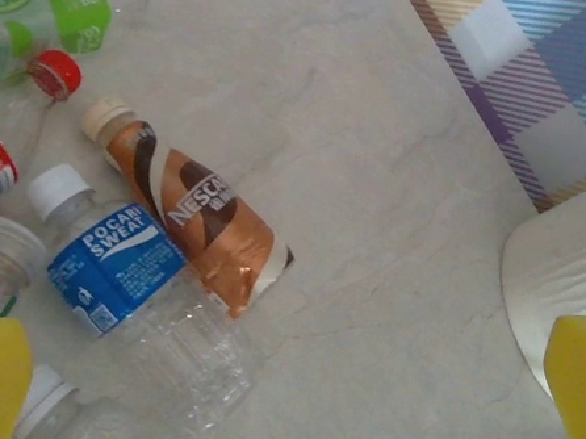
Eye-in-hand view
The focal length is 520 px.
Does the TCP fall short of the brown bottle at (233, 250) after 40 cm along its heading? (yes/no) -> no
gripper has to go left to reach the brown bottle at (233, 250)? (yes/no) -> yes
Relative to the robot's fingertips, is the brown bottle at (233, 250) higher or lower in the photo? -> higher
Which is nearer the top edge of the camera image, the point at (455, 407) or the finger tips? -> the finger tips
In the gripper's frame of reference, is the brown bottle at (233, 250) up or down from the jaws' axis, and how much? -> down 11.4 cm
